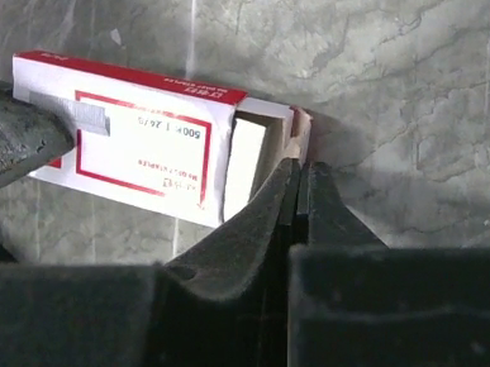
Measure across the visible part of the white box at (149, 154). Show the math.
Real size ≈ 4.0 cm
Edges: (139, 206), (166, 76)
Apparent size = √((166 − 139)² + (206 − 76)²) = 133 px
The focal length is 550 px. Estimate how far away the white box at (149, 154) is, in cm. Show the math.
Depth = focal length × real size / apparent size = 550 × 4.0 / 133 = 16.5 cm
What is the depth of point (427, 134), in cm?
13.6
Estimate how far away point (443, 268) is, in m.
0.034
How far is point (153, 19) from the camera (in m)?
0.175
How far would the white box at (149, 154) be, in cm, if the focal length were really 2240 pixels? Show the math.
Depth = focal length × real size / apparent size = 2240 × 4.0 / 133 = 67.4 cm
